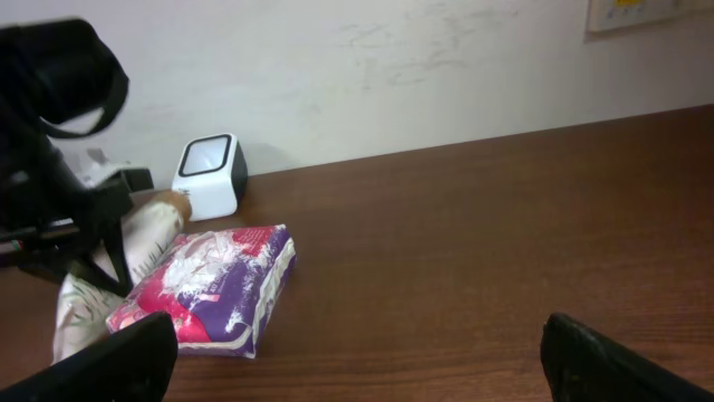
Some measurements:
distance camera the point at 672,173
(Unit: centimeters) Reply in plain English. Roughly 42.4 cm from the viewpoint.
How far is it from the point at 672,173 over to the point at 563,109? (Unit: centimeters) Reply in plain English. The distance is about 19.7 cm.
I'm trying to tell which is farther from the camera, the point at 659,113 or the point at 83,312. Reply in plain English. That would be the point at 659,113.
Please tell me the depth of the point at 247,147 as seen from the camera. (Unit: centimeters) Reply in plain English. 62.6 cm, roughly.
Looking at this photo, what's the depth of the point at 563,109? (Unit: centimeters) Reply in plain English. It's 58.0 cm away.
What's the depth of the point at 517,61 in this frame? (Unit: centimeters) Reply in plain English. 54.6 cm.
